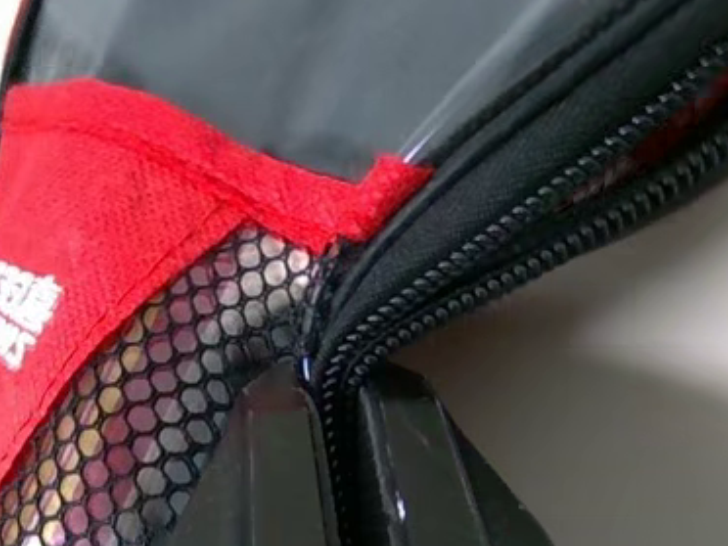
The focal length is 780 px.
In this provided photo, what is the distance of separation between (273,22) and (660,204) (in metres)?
0.063

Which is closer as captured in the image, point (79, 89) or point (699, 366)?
point (699, 366)

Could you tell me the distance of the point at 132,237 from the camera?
10.6 cm

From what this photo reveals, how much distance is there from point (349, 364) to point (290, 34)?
5.4 centimetres

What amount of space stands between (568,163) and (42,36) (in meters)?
0.121

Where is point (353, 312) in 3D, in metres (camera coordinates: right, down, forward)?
(-0.001, 0.004, 0.084)

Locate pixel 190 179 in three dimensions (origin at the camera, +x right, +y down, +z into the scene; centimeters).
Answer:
(-2.4, -1.3, 10.6)

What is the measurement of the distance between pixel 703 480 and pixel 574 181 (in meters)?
0.041

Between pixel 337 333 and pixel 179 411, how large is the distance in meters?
0.025

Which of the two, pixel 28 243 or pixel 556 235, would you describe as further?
pixel 28 243

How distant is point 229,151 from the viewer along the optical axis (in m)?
0.106

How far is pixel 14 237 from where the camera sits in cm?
12.3

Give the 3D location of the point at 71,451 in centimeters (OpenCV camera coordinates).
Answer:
(-3.9, 2.4, 9.9)

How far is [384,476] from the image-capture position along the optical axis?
0.070 m

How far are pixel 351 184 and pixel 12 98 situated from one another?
8.5cm

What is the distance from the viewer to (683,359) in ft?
0.319

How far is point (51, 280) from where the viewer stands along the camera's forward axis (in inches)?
4.40

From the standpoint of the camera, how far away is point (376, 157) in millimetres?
97

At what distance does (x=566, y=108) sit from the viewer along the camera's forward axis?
76mm

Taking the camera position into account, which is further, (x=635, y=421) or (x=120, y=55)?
(x=120, y=55)

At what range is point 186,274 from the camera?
10.1 centimetres
